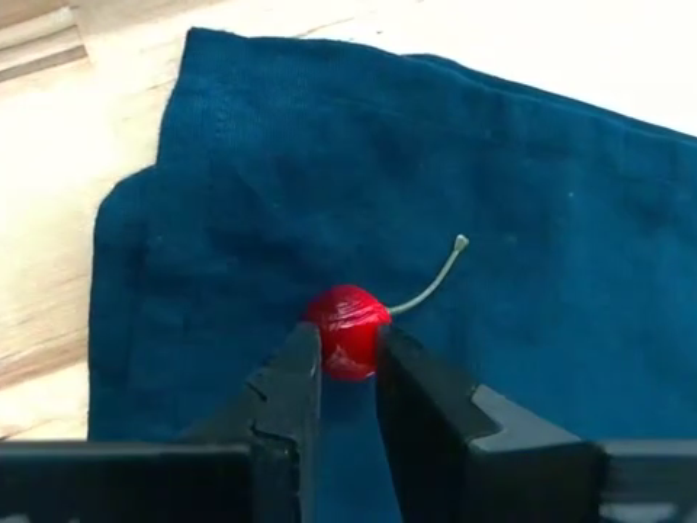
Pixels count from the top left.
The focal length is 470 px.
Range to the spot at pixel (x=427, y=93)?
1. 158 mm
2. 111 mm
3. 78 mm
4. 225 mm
2.

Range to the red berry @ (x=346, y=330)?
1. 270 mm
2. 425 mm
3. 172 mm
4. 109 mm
4.

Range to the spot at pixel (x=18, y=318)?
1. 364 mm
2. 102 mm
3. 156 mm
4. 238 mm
2.

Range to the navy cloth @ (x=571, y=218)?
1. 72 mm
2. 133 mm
2.

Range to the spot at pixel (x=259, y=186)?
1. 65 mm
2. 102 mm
2.

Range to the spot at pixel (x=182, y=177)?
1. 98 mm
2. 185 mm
1.

